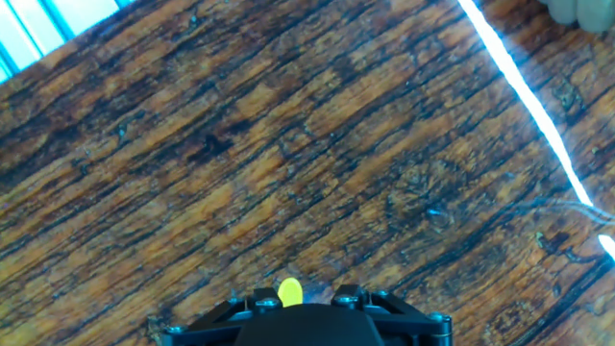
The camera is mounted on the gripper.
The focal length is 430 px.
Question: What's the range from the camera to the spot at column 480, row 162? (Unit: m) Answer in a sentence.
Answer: The spot at column 480, row 162 sits 0.298 metres from the camera.

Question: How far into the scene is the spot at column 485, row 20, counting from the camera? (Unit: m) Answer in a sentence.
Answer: The camera is separated from the spot at column 485, row 20 by 0.294 metres.

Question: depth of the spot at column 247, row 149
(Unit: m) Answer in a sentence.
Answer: Looking through the camera, the spot at column 247, row 149 is about 0.281 metres away.

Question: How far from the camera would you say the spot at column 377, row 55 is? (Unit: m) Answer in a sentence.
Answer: In this image, the depth of the spot at column 377, row 55 is roughly 0.288 metres.

